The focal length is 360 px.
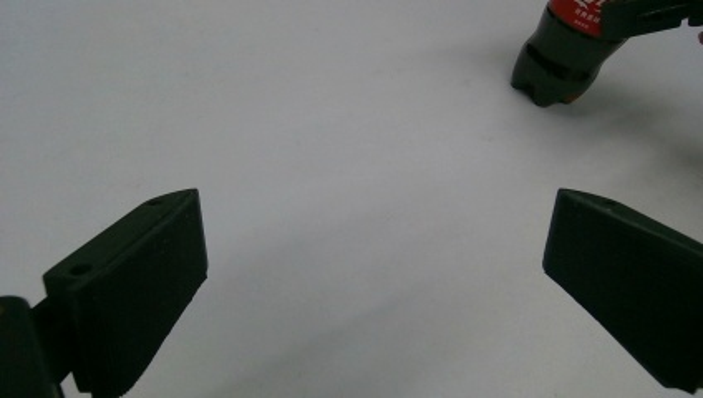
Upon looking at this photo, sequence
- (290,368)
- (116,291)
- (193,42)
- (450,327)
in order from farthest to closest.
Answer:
(193,42), (450,327), (290,368), (116,291)

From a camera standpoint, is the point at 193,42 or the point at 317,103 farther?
the point at 193,42

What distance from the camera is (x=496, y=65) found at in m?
0.327

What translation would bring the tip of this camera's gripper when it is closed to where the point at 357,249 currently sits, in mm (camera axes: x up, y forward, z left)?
(-26, 92, 7)

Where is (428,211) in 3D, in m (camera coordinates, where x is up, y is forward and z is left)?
(-0.008, 0.225, -0.048)

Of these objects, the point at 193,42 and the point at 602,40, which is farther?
the point at 193,42

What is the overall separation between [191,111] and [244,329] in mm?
152

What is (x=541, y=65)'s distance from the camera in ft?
0.919

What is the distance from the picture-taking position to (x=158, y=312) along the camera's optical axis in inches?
2.90

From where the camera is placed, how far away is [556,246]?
0.304 feet

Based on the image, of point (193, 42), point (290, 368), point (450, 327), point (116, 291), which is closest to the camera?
point (116, 291)

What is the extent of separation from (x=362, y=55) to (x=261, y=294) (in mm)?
219

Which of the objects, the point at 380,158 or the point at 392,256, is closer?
the point at 392,256

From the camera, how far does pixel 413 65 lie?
1.016ft

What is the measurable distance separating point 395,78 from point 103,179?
8.58 inches

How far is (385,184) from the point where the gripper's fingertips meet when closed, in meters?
0.121

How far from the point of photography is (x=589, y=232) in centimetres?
8.3

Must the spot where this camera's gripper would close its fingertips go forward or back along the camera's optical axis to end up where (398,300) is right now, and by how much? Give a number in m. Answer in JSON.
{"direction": "forward", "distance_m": 0.078}

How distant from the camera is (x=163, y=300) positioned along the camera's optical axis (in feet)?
0.247

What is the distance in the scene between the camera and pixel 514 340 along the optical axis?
0.187 meters

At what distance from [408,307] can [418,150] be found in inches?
4.47

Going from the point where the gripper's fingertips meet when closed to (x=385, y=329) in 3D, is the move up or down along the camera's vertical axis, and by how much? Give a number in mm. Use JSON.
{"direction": "down", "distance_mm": 63}

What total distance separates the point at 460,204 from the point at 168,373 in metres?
0.183

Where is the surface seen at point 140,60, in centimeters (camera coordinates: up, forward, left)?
(10.2, 26.4, 15.6)

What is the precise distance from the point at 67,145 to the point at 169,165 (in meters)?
0.062

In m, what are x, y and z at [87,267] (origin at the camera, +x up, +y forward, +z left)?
(-0.012, 0.061, 0.045)

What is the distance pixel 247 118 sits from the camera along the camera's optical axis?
0.811ft
